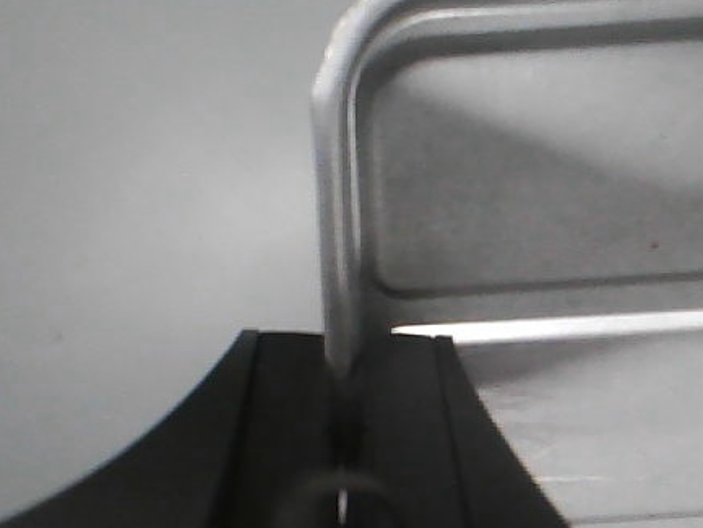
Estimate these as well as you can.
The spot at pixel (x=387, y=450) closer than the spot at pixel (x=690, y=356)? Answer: yep
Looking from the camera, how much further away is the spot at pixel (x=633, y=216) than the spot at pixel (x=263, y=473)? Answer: about 68 millimetres
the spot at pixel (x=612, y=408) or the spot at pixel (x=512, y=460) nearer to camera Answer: the spot at pixel (x=512, y=460)
